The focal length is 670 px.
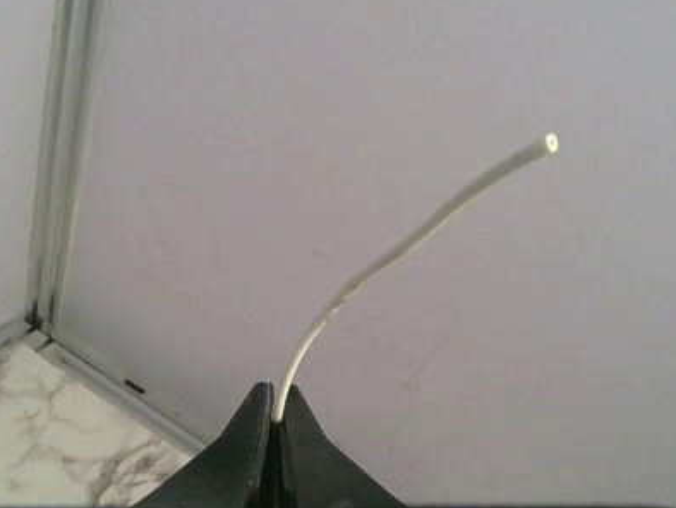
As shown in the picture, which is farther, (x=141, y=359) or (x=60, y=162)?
(x=141, y=359)

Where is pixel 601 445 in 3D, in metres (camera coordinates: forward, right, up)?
(0.615, 0.238, -0.174)

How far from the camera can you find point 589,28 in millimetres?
506

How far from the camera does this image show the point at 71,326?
84.6cm

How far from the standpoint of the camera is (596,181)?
1.770ft

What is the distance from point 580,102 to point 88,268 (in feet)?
1.866

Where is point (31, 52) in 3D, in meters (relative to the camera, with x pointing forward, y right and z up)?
(0.649, -0.299, 0.197)

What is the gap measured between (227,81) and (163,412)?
40.9 centimetres

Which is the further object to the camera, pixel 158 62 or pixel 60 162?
pixel 60 162

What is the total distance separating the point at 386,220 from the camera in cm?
62.0

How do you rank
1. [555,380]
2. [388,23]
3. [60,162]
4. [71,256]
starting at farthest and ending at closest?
[71,256] > [60,162] > [555,380] > [388,23]

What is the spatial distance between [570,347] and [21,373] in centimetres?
58.0

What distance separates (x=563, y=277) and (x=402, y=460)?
26.9 cm

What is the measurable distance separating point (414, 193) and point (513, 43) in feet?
0.468

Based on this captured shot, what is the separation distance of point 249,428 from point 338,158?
51.9cm

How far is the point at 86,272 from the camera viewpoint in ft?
2.624

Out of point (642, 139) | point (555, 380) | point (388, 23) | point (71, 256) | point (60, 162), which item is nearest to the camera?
point (642, 139)

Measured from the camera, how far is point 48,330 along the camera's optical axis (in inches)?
32.79

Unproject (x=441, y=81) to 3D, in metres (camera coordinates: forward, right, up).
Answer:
(0.559, 0.082, 0.137)

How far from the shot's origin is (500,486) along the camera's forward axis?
673 millimetres

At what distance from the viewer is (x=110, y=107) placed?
69.7cm

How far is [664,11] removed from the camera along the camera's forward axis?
485 millimetres

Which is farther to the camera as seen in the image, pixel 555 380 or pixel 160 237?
pixel 160 237
